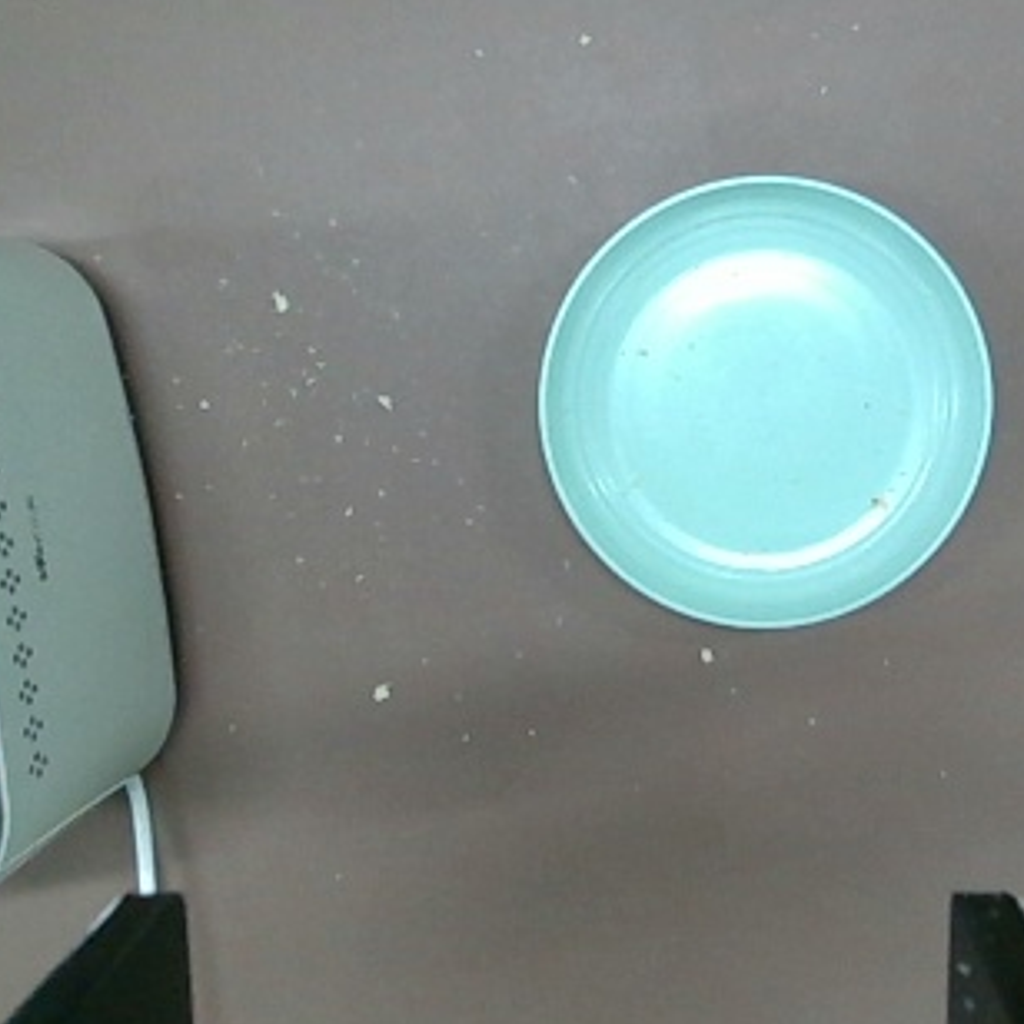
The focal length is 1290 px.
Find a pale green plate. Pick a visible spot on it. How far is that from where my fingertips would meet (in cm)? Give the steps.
Where the fingertips would meet: pixel (574, 920), depth ≈ 16.4 cm
Pale green plate: pixel (766, 370), depth ≈ 57.9 cm
Forward = object depth − fingertip depth = 57.9 − 16.4 = 41.5 cm
Right of the fingertips ≈ 6.0 cm
Down from the fingertips ≈ -9.0 cm
Straight-line distance = √(forward² + right² + down²) = √(41.5² + 6.0² + (-9.0)²) = 42.9 cm
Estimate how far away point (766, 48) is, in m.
0.574
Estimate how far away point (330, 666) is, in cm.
59.4
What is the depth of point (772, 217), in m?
0.566
